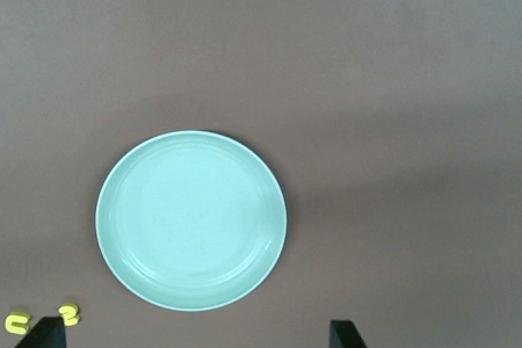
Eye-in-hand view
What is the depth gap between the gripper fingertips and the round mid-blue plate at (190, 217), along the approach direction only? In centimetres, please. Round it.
32cm
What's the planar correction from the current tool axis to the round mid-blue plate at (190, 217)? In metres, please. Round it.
left 0.03m; down 0.03m
